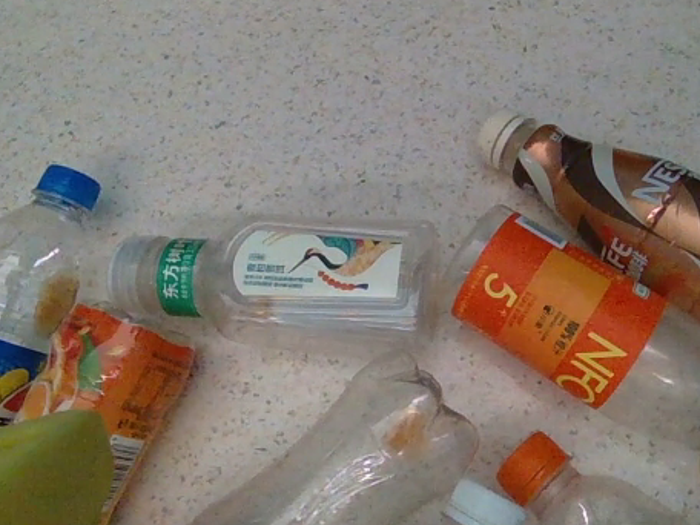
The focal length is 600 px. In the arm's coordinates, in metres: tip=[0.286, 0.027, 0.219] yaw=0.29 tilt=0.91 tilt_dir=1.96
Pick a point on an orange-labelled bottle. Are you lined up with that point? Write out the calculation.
Orange-labelled bottle: pixel (577, 321)
Going straight down, the gripper lands at: (455, 478)
Error right in the image: about 0.054 m
Error up in the image: about 0.058 m
Image right, in the arm's axes = (cos(yaw), sin(yaw)) = (cos(0.29), sin(0.29)) = (0.958, 0.286)
Image up, in the arm's axes = (-sin(yaw), cos(yaw)) = (-0.286, 0.958)
Move = error right * image right + error up * image up = 0.054 * (0.958, 0.286) + 0.058 * (-0.286, 0.958) = (0.035, 0.071) m
Goal = tip + move = (0.286, 0.027) + (0.035, 0.071) = (0.321, 0.098) m
Length of the move = sqrt(0.035^2 + 0.071^2) = 0.079 m
Lined up (within 0.02 m)? 0.079 >= 0.02, so no
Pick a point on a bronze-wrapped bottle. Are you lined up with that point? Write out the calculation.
Bronze-wrapped bottle: pixel (670, 218)
Going straight down, the gripper lands at: (455, 478)
Error right in the image: about 0.098 m
Error up in the image: about 0.101 m
Image right, in the arm's axes = (cos(yaw), sin(yaw)) = (cos(0.29), sin(0.29)) = (0.958, 0.286)
Image up, in the arm's axes = (-sin(yaw), cos(yaw)) = (-0.286, 0.958)
Move = error right * image right + error up * image up = 0.098 * (0.958, 0.286) + 0.101 * (-0.286, 0.958) = (0.065, 0.125) m
Goal = tip + move = (0.286, 0.027) + (0.065, 0.125) = (0.351, 0.152) m
Length of the move = sqrt(0.065^2 + 0.125^2) = 0.141 m
Lined up (within 0.02 m)? 0.141 >= 0.02, so no
